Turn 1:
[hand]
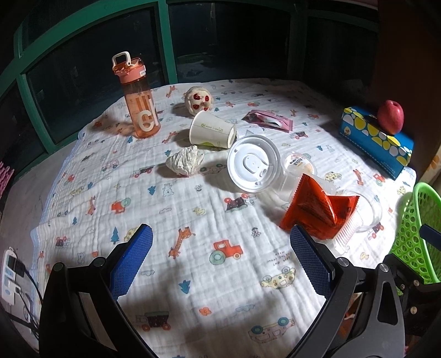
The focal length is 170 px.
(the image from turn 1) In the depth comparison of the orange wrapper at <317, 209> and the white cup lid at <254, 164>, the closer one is the orange wrapper.
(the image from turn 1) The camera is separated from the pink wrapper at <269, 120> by 397 mm.
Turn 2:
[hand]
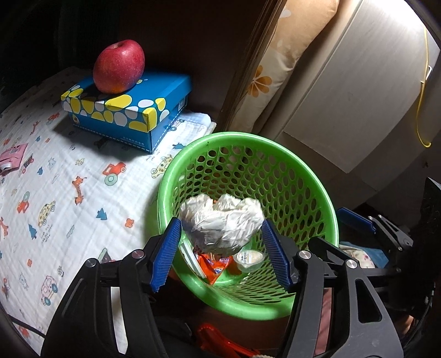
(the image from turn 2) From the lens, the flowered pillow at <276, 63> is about 462 mm away.
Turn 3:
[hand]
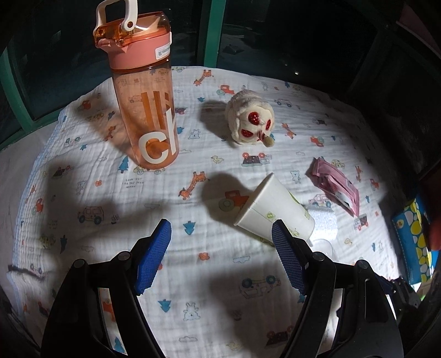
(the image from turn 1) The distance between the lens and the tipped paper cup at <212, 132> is 330 mm.
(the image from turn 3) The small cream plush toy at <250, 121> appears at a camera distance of 244 mm.
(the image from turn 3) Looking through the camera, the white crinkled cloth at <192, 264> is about 185 mm away.
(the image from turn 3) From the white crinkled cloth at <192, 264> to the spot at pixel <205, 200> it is 89 mm.
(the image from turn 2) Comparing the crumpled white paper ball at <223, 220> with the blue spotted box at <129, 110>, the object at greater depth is the blue spotted box.
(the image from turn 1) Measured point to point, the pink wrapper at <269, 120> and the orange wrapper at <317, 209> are 275 mm apart.
